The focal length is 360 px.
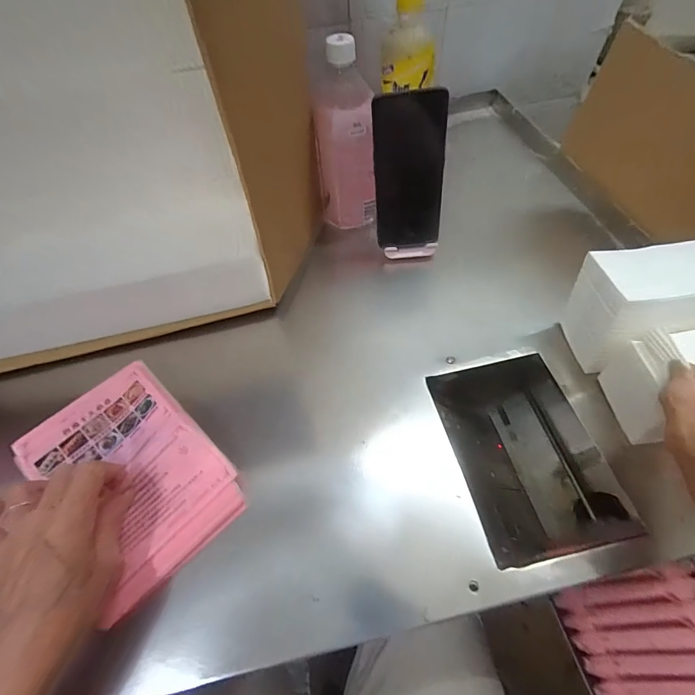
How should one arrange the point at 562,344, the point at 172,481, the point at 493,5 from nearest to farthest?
the point at 172,481 < the point at 562,344 < the point at 493,5

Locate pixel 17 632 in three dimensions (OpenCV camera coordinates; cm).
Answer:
(-18.7, 16.1, 20.3)

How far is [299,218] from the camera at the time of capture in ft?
1.38

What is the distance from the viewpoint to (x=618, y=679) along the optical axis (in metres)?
0.30

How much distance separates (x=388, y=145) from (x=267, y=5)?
164 millimetres

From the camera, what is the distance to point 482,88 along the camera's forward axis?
2.071 feet

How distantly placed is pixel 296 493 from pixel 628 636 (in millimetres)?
386

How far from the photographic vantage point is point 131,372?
1.159 feet

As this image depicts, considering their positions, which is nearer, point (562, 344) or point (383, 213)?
point (562, 344)

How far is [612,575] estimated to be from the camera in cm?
31.8

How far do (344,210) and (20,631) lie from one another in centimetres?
47.4

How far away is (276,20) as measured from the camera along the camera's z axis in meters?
0.27

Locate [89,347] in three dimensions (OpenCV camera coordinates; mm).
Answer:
(-283, 0, 392)

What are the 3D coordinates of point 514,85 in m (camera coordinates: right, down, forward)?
(0.294, -0.460, 0.629)

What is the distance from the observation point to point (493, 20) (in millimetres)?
567

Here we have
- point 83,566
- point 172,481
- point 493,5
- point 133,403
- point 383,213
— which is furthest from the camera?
point 493,5

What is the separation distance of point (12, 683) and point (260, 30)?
0.44 m

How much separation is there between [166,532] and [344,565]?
31.4 cm

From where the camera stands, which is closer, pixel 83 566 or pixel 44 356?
pixel 83 566

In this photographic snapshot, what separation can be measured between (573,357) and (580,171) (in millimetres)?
295

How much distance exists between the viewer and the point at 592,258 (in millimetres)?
325

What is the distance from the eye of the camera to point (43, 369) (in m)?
0.40

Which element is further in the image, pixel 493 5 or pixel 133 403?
pixel 493 5
